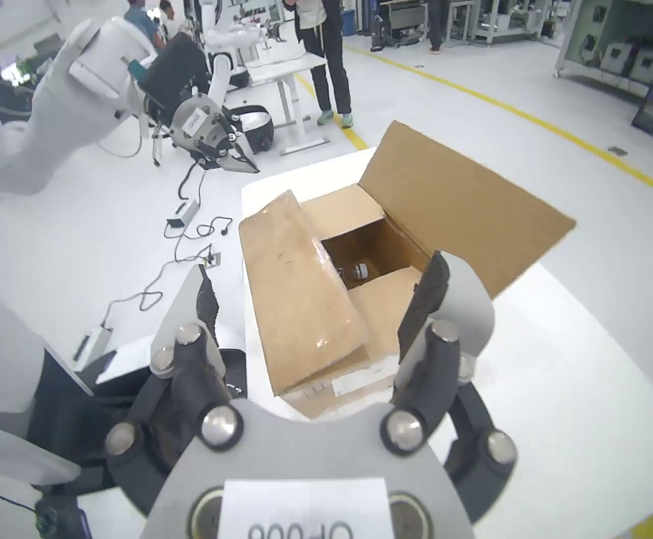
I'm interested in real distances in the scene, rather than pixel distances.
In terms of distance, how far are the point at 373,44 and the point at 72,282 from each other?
5.642m

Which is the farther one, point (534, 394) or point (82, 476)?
point (82, 476)

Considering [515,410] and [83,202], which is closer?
[515,410]

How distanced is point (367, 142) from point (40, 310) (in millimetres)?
2610

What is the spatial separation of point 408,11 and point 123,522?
20.708 ft

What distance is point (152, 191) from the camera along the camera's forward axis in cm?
207.1

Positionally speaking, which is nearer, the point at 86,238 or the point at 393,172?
the point at 393,172

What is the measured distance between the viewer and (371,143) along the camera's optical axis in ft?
6.836

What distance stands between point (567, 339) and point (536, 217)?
0.300m

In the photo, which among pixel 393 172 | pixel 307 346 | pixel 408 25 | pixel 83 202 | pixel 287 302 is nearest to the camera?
pixel 307 346

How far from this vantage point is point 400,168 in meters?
0.368

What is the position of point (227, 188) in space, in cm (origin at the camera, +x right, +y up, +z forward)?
(-69.5, 61.9, 196.6)

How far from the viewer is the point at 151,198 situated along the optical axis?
2000 millimetres

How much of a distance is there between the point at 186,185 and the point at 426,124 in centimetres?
218.7

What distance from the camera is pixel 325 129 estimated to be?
2436 millimetres

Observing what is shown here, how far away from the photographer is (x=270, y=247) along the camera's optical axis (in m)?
0.372

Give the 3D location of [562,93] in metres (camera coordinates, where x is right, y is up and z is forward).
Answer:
(2.510, 1.726, 2.115)

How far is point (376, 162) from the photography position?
41.9cm

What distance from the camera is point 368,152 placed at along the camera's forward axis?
2.746ft

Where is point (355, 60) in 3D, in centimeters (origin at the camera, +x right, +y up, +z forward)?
(73.7, 353.4, 402.3)

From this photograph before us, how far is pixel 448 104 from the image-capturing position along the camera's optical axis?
7.624ft

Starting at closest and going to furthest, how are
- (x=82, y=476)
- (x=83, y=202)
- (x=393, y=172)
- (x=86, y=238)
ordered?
(x=393, y=172) → (x=82, y=476) → (x=86, y=238) → (x=83, y=202)

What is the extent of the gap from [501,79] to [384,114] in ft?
5.081
